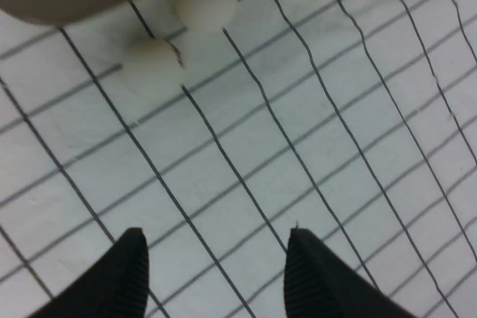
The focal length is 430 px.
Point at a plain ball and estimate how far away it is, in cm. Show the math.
Pixel: (206, 1)
Edge pixels: (174, 3), (237, 3)
Apparent span = 237 - 174 = 63 px
True span ≈ 4.1 cm
Depth = focal length * true span / apparent span = 430 * 4.1 / 63 = 28.0 cm
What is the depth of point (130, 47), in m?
0.29
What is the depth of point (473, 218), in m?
0.38
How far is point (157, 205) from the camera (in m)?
0.29
